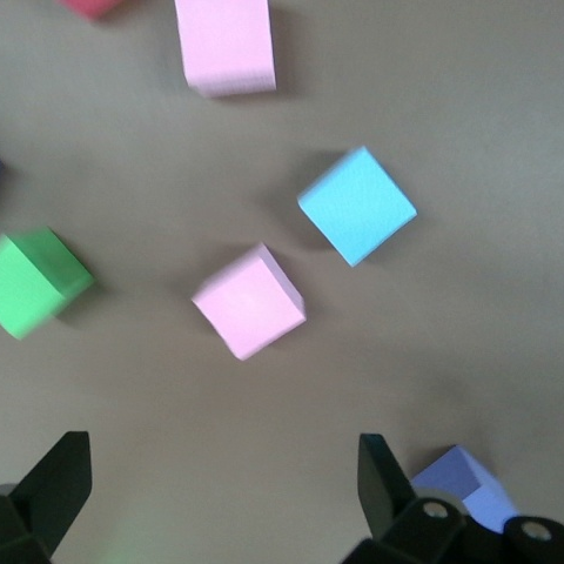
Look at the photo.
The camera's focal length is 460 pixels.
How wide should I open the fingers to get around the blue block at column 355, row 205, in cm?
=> 5.9 cm
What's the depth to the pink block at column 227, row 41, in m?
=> 0.303 m
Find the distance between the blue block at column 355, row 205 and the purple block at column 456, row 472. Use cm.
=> 26.8 cm
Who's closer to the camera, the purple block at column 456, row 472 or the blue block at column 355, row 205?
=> The blue block
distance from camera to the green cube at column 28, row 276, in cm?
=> 35.7 cm
